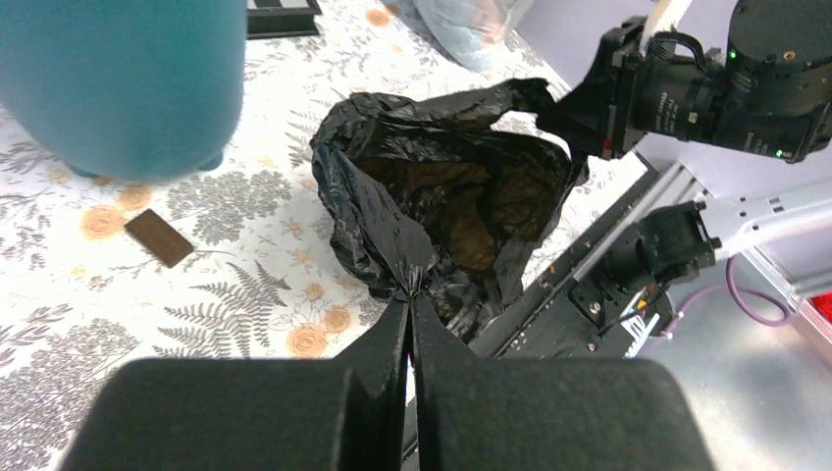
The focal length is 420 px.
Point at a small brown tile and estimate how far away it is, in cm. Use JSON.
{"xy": [159, 237], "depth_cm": 41.8}
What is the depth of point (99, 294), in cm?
39.3
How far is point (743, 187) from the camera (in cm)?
72.9
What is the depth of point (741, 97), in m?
0.254
